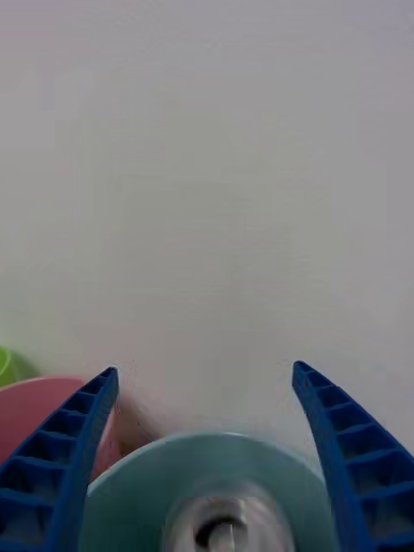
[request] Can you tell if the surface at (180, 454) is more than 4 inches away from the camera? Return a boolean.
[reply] True
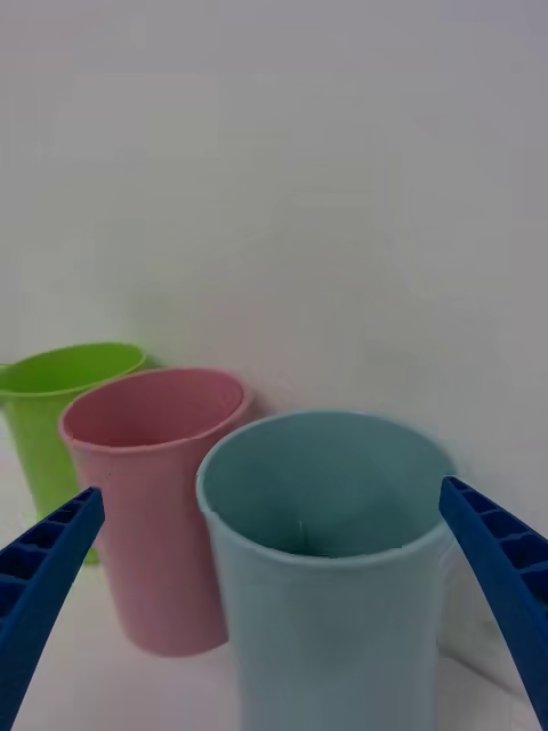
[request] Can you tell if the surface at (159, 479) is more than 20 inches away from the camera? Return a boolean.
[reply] False
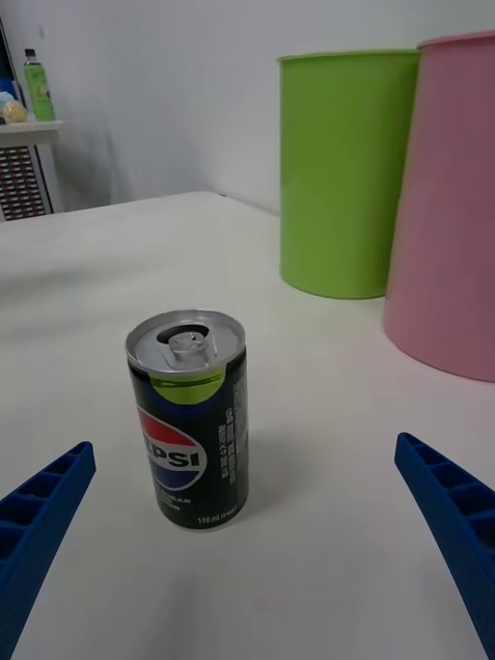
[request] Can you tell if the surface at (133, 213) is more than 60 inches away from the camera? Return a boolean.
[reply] False
